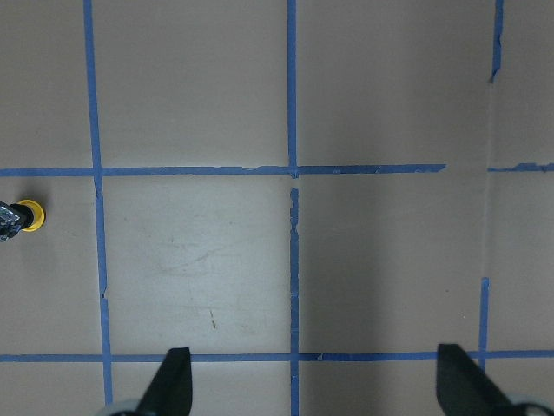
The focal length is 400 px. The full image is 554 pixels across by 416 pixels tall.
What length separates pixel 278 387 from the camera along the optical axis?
524mm

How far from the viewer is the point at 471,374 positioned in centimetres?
12.0

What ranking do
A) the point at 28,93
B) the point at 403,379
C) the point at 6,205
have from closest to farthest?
the point at 6,205, the point at 28,93, the point at 403,379

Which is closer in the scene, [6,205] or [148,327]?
[6,205]

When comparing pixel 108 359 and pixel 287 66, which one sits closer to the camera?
pixel 287 66

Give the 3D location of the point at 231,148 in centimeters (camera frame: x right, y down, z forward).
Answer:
(-5.6, -7.3, 49.3)

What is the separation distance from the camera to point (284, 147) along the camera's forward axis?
1.615ft

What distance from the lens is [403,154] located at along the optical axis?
492mm

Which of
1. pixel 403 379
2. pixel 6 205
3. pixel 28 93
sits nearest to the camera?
pixel 6 205

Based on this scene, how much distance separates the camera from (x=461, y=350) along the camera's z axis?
0.136 meters

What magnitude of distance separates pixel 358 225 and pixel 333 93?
164 mm

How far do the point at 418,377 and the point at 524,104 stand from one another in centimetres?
36.6

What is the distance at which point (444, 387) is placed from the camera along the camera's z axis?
0.138m

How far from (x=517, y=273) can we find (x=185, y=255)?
420 millimetres

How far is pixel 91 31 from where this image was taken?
480 mm

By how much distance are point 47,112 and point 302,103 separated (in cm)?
31.0

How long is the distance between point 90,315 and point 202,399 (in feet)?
0.595

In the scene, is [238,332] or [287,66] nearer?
[287,66]

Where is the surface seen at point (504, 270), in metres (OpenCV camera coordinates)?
(0.287, 0.079, 0.506)

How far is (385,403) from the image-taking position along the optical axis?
525 millimetres

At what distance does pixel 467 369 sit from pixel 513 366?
19.39 inches

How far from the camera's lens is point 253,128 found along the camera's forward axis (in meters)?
0.490

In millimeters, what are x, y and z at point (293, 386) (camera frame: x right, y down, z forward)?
(21, 233, 523)
